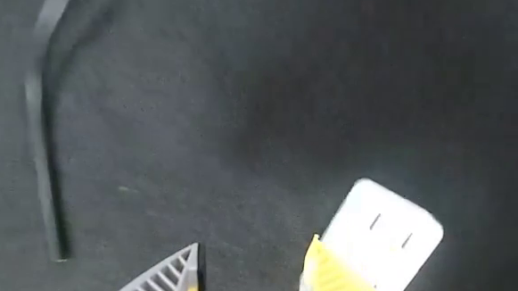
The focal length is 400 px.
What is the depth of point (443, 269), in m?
0.15
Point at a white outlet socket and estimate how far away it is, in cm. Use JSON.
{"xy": [386, 239], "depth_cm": 14.1}
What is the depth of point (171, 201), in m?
0.16
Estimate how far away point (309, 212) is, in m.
0.15
